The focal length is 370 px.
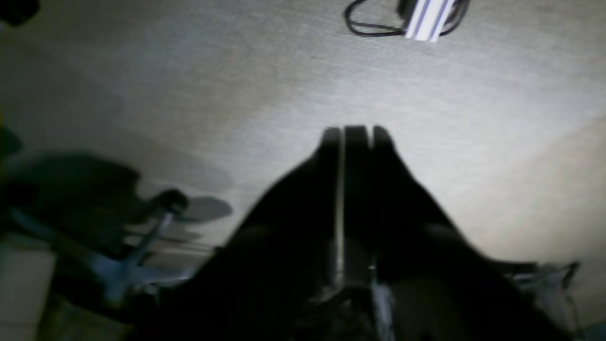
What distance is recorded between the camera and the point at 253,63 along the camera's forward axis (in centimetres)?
84.0

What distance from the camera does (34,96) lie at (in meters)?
0.968

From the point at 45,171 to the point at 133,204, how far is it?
25.0cm

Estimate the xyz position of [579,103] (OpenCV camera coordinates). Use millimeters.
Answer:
(689, -170, 825)

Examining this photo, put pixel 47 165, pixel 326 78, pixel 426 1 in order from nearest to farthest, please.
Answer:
pixel 426 1, pixel 326 78, pixel 47 165

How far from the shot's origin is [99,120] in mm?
1011

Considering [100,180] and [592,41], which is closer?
[592,41]

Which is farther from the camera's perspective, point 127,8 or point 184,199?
point 184,199

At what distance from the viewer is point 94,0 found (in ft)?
2.521

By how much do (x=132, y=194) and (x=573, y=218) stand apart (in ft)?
5.058

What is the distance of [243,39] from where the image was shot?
79.9 cm

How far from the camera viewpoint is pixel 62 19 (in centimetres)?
80.4

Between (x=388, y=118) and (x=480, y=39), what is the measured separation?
283mm

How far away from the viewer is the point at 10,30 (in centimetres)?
83.7

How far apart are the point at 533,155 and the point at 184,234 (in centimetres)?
123.1

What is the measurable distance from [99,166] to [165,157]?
21.0cm

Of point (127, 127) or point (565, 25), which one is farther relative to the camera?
point (127, 127)

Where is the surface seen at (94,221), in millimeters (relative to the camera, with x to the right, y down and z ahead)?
(-721, 183, 1391)

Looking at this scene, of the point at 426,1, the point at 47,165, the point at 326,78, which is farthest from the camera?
the point at 47,165

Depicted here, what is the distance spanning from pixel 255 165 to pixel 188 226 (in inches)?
18.14

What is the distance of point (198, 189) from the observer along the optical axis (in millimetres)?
1216

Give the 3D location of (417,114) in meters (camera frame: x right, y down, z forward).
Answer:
(0.293, -0.141, 0.901)

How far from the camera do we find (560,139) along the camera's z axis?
91.9cm
